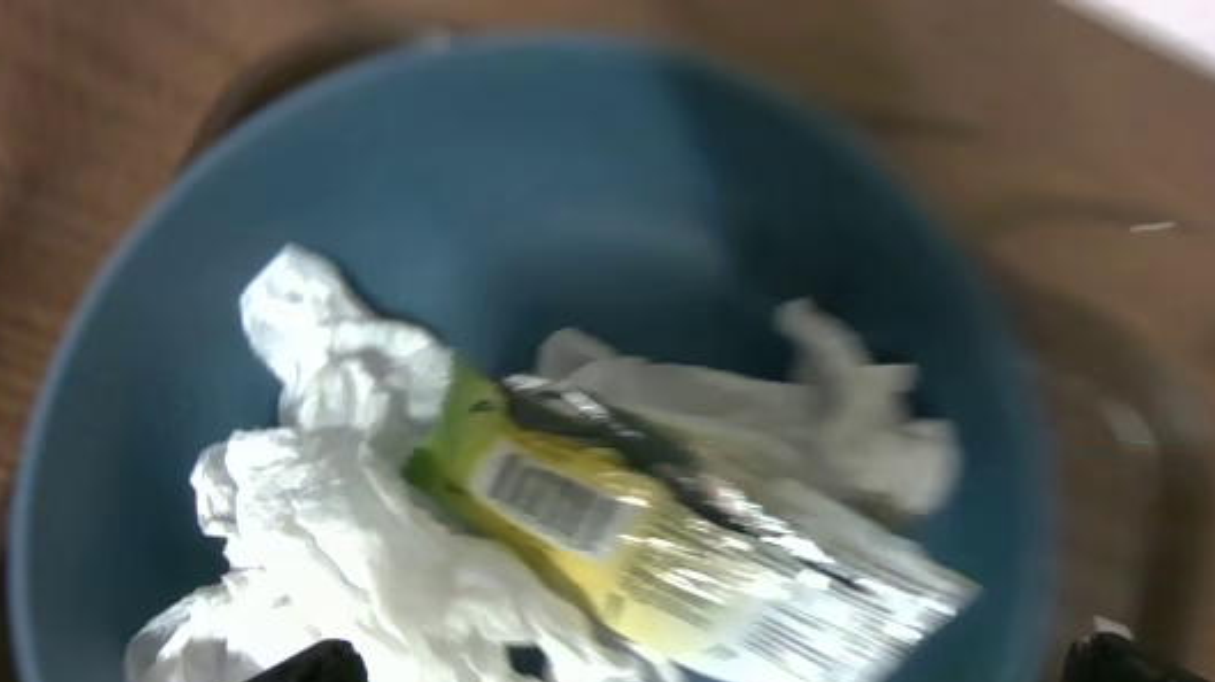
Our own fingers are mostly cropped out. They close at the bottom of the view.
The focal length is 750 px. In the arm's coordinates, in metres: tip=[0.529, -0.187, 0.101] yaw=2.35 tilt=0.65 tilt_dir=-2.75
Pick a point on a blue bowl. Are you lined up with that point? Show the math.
Blue bowl: at (938, 301)
Where the gripper would land if it went straight down: (620, 614)
Gap right in the image ≈ 0.072 m
Gap up in the image ≈ 0.071 m
Image right, in the arm's axes = (cos(yaw), sin(yaw)) = (cos(2.35), sin(2.35)) = (-0.703, 0.711)
Image up, in the arm's axes = (-sin(yaw), cos(yaw)) = (-0.711, -0.703)
Move = gap right × image right + gap up × image up = 0.072 × (-0.703, 0.711) + 0.071 × (-0.711, -0.703) = (-0.101, 0.001) m
Goal = tip + move = (0.529, -0.187) + (-0.101, 0.001) = (0.428, -0.186) m
Distance to move = √((-0.101)² + 0.001²) = 0.101 m
Lined up (within 0.02 m)? 0.101 ≥ 0.02, so no
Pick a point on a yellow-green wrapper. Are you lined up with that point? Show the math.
Yellow-green wrapper: at (641, 529)
Where the gripper would land if it went straight down: (620, 614)
Gap right in the image ≈ 0.003 m
Gap up in the image ≈ 0.018 m
Image right, in the arm's axes = (cos(yaw), sin(yaw)) = (cos(2.35), sin(2.35)) = (-0.703, 0.711)
Image up, in the arm's axes = (-sin(yaw), cos(yaw)) = (-0.711, -0.703)
Move = gap right × image right + gap up × image up = 0.003 × (-0.703, 0.711) + 0.018 × (-0.711, -0.703) = (-0.015, -0.011) m
Goal = tip + move = (0.529, -0.187) + (-0.015, -0.011) = (0.514, -0.198) m
Distance to move = √((-0.015)² + (-0.011)²) = 0.019 m
Lined up (within 0.02 m)? 0.019 < 0.02, so yes
